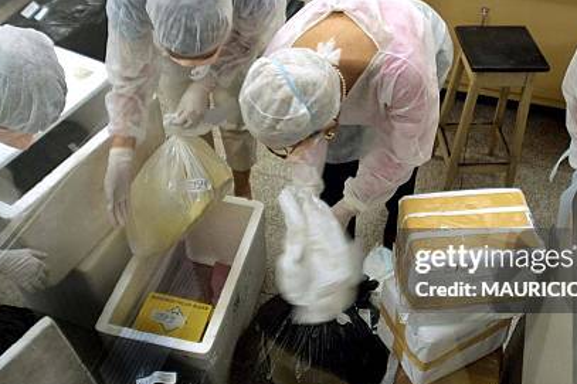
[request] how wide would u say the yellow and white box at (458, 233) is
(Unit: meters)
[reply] 0.38 metres.
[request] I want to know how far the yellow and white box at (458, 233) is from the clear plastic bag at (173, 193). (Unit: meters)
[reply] 0.89 metres.
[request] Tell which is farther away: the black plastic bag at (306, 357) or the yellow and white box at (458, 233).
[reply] The black plastic bag.
